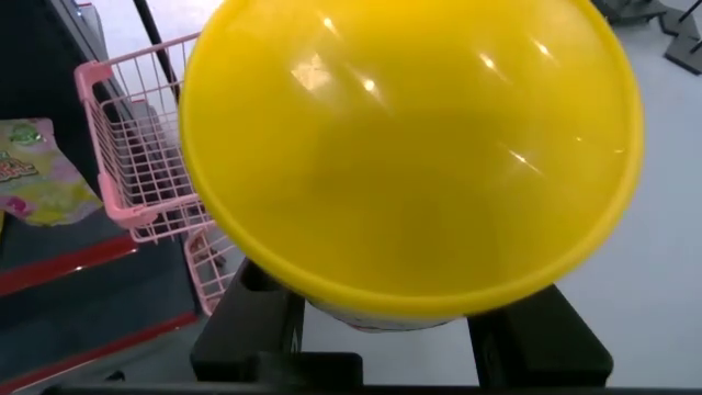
What distance separates the surface at (194,297) from the camera? I need it in metres. Round it. Format: JSON

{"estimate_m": 1.00}

From the camera, how far is the surface at (608,291)? I need it in metres. Round it. Format: JSON

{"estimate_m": 1.25}

Work out which of the surface at (611,300) and the surface at (155,363) is closer to the camera. Format: JSON

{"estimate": "surface at (155,363)"}

Depth reading at the surface at (74,320)? I need it in metres. Round it. Format: JSON

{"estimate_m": 0.94}

How far are the surface at (611,300) and the surface at (351,342) from each other? I need it in metres. Round it. Format: JSON

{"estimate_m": 0.90}

